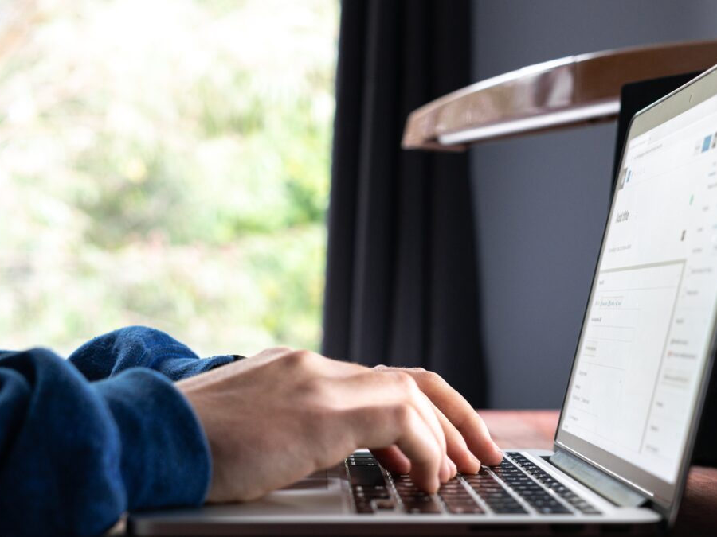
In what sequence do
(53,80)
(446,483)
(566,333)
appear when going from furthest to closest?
(53,80) → (566,333) → (446,483)

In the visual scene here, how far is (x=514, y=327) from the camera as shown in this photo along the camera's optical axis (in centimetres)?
210

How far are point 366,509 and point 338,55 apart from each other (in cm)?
189

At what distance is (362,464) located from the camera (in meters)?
0.62

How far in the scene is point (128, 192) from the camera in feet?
13.3

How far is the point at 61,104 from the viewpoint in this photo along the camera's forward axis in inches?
151

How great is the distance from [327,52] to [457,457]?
348 centimetres

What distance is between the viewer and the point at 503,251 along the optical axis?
2142 millimetres

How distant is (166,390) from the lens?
1.49 feet

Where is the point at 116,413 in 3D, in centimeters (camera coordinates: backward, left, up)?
(-44, 12, -7)

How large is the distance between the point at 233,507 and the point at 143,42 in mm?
3652

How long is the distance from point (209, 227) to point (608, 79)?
3.26m

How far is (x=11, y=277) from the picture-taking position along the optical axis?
3.86 m

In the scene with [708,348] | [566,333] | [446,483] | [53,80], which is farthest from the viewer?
[53,80]

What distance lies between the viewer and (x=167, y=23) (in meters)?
3.86

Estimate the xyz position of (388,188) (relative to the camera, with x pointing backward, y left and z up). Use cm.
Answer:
(-218, -7, 20)

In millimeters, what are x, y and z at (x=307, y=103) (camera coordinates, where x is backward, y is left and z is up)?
(-3996, 228, 738)

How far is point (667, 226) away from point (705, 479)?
9.5 inches

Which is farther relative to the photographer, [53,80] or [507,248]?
[53,80]

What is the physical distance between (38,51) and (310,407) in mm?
3703

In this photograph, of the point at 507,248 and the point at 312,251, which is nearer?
the point at 507,248

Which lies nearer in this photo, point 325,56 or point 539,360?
point 539,360

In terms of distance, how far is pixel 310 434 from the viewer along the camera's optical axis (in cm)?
48
